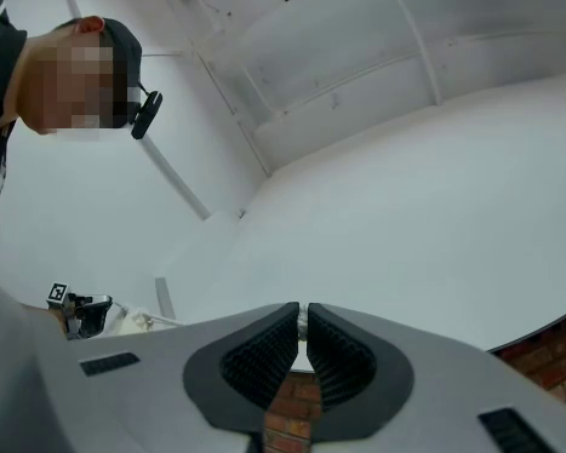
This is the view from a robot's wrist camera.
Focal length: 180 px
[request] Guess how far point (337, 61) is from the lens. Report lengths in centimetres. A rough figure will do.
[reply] Depth: 126 centimetres.
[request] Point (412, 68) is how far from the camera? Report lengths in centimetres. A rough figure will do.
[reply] Its depth is about 96 centimetres.
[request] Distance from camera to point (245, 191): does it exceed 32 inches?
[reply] Yes.
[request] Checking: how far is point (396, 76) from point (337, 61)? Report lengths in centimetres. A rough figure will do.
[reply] Roughly 56 centimetres in a straight line.
